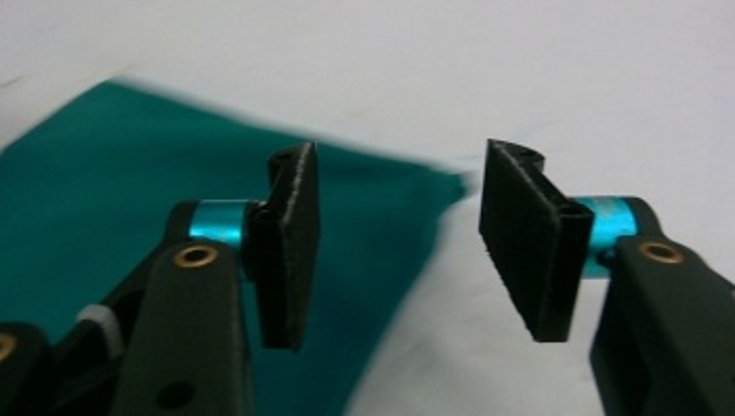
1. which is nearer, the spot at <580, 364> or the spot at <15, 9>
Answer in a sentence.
Between the spot at <580, 364> and the spot at <15, 9>, the one that comes first in depth is the spot at <580, 364>.
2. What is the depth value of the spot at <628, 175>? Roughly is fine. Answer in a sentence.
The camera sees the spot at <628, 175> at a depth of 7in.
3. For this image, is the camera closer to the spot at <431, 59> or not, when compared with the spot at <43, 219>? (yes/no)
No
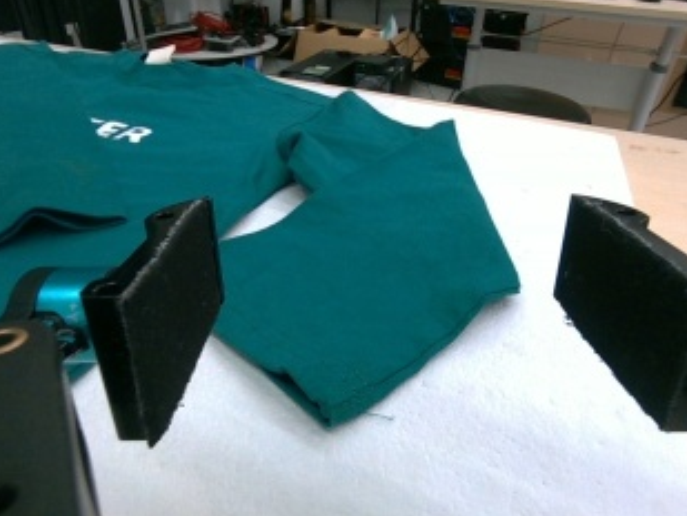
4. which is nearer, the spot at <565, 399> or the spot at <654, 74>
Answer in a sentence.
Between the spot at <565, 399> and the spot at <654, 74>, the one that comes first in depth is the spot at <565, 399>.
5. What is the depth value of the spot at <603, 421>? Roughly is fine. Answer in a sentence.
The camera sees the spot at <603, 421> at a depth of 6in.
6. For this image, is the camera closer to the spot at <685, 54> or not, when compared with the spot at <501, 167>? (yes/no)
No
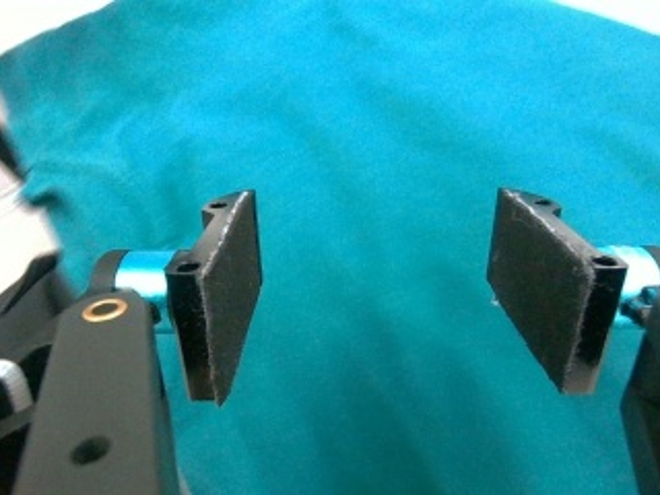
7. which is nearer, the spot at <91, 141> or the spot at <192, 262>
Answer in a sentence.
Between the spot at <91, 141> and the spot at <192, 262>, the one that comes first in depth is the spot at <192, 262>.
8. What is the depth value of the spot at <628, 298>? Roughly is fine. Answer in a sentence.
The camera sees the spot at <628, 298> at a depth of 4in.
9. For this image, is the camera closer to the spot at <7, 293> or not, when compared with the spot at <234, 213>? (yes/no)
No
